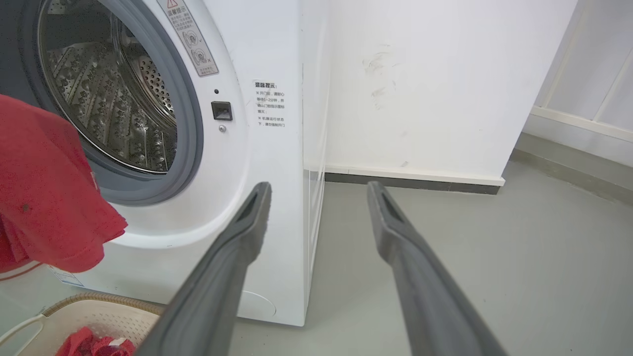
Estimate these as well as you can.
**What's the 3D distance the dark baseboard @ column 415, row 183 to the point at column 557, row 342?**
58 cm

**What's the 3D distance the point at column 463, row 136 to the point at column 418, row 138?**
15 cm

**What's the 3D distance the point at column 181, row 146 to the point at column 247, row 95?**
13 cm

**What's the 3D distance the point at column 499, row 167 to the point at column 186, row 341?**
108 cm

